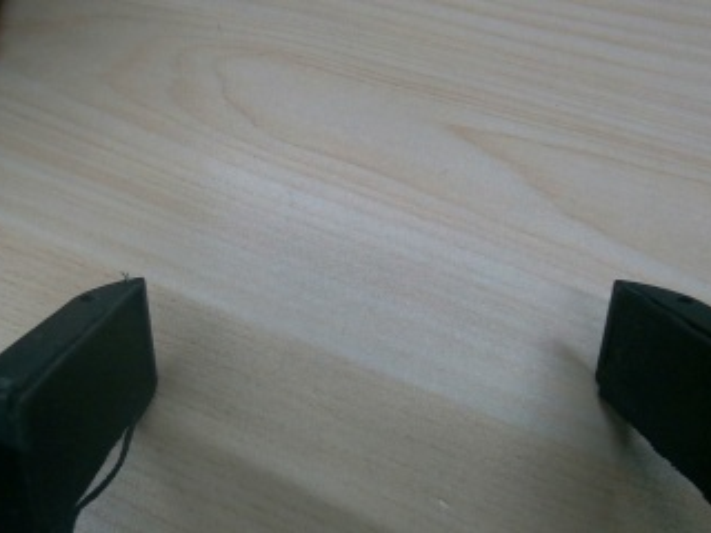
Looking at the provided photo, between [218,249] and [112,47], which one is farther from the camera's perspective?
[112,47]

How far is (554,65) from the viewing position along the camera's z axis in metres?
0.14

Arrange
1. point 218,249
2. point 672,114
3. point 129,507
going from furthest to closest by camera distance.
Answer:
1. point 672,114
2. point 218,249
3. point 129,507

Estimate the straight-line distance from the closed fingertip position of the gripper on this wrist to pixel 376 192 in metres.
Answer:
0.03

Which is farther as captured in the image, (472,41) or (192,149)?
(472,41)

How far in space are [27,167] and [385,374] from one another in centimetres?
10.5

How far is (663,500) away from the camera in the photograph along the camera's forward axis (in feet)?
0.30

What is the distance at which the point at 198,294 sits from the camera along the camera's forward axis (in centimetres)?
10.7

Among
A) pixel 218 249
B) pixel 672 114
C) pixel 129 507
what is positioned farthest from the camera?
pixel 672 114

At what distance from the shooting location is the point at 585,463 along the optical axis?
9.4cm

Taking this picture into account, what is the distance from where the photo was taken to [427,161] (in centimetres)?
12.7

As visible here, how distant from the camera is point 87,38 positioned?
14.3 centimetres

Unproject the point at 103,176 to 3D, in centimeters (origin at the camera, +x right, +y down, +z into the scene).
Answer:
(-6.5, -2.3, 12.0)

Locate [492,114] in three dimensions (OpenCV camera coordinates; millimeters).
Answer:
(38, -42, 135)

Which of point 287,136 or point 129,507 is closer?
point 129,507

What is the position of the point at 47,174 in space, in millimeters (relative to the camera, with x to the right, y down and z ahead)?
(-79, -24, 120)

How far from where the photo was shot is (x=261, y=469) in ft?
0.30

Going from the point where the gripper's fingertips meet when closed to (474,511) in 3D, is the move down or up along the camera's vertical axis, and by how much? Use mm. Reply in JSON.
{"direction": "down", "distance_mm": 39}

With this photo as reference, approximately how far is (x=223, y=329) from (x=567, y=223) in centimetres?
8.5

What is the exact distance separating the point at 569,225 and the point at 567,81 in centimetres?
5.0

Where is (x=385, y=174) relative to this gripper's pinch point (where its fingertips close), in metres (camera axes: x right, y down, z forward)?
(0.004, -0.030, 0.011)

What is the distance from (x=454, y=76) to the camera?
0.463 ft

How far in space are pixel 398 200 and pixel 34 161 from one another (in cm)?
9.5

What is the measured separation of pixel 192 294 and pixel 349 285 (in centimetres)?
3.5

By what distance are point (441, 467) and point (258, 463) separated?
3.5cm

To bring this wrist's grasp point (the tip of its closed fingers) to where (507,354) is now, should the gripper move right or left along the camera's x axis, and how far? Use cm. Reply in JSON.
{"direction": "right", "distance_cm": 2.9}

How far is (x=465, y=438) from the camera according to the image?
0.10m
